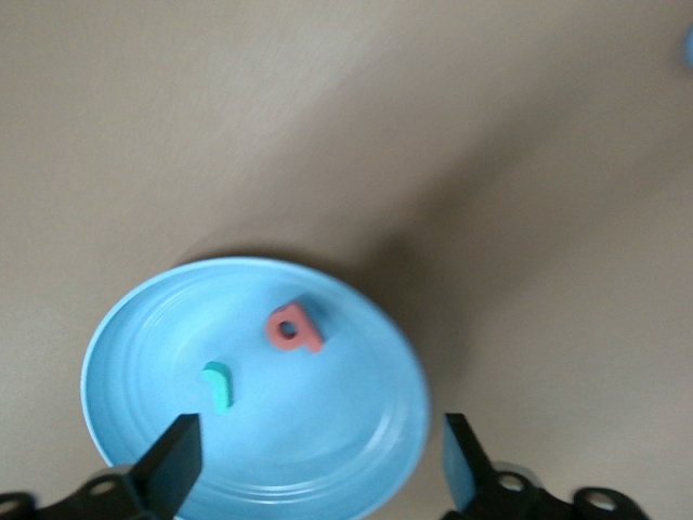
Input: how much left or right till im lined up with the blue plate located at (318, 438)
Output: My estimate is 9 millimetres to the left.
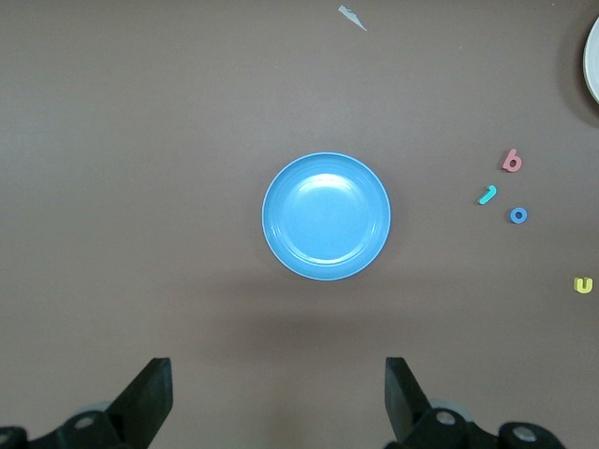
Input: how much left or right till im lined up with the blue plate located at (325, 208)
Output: My estimate is 45 millimetres to the right.
